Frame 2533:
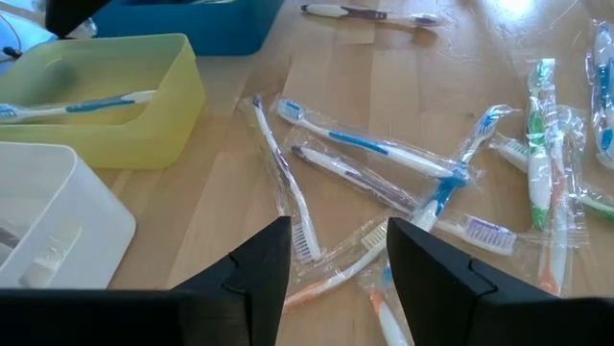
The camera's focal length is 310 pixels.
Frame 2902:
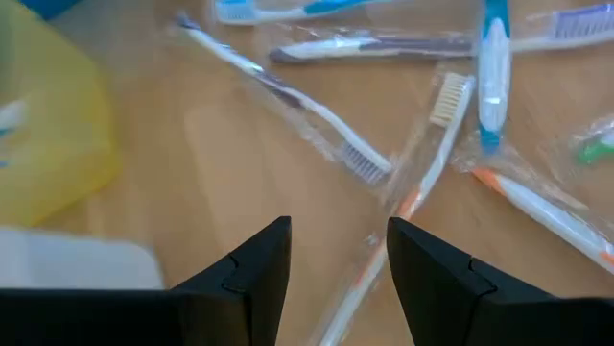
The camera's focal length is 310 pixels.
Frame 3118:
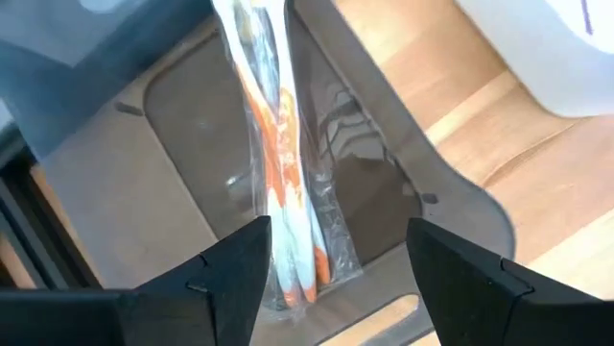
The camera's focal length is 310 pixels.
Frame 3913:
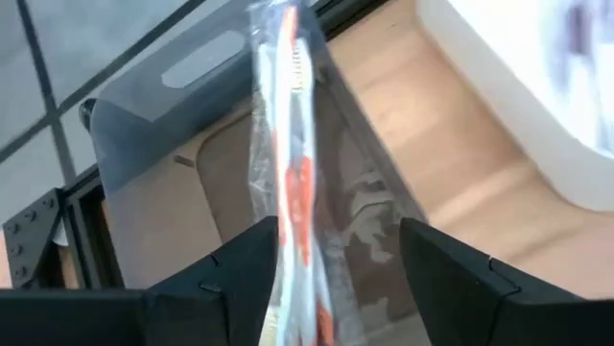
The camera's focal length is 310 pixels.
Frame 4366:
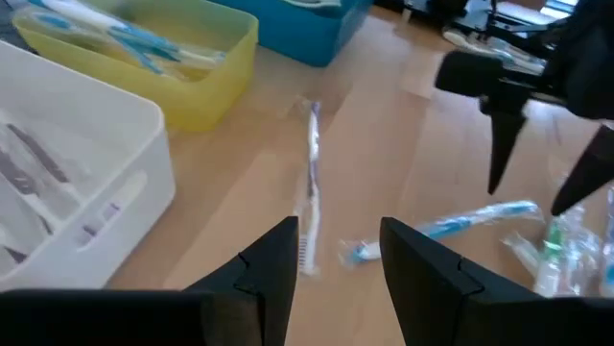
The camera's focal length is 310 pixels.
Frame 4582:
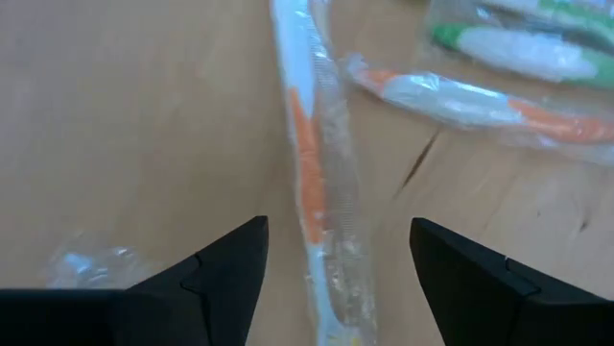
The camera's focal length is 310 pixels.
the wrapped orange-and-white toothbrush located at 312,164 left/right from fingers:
left by 0.009 m
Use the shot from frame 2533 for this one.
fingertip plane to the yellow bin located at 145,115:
0.149 m
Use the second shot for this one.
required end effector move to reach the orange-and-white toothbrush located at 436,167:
right by 0.055 m, up by 0.005 m, forward by 0.054 m
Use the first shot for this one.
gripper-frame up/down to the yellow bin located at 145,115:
up by 0.017 m
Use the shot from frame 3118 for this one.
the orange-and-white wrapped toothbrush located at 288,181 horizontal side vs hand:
left
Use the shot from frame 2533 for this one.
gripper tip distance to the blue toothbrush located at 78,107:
0.315 m
